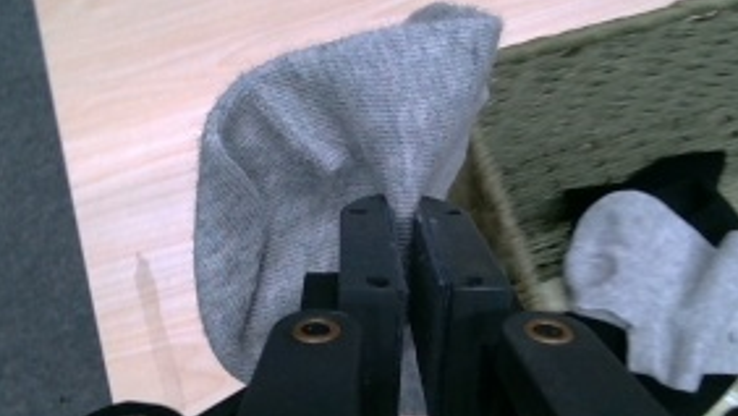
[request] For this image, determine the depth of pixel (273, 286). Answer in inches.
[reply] 6
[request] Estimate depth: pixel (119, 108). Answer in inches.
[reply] 14
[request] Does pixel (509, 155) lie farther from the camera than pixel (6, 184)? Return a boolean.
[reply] False
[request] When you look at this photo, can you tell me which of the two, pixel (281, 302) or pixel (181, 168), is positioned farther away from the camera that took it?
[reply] pixel (181, 168)
